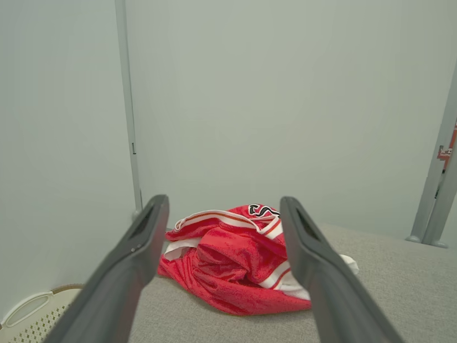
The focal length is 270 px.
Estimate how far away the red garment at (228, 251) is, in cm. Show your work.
Physical size ≈ 12.9 cm
Opposite edges: (223, 211), (238, 314)
Size in the image = √((238 - 223)² + (314 - 211)²) = 104 px
Distance from the camera = focal length · physical size / size in the image = 270 · 12.9 / 104 = 33.5 cm
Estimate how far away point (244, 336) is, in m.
0.300
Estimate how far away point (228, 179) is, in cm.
95.4
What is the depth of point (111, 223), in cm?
82.2
